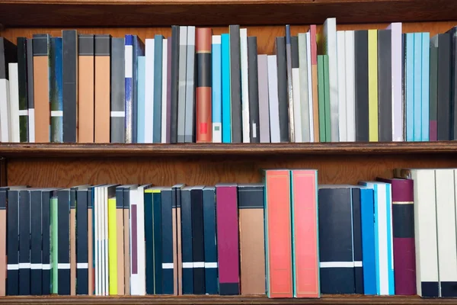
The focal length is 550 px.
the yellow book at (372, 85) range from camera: 1.24 m
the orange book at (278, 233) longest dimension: 0.29 m
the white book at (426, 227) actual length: 0.28 m
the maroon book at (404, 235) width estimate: 0.04 m
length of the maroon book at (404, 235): 0.26 m
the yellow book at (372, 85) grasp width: 0.02 m
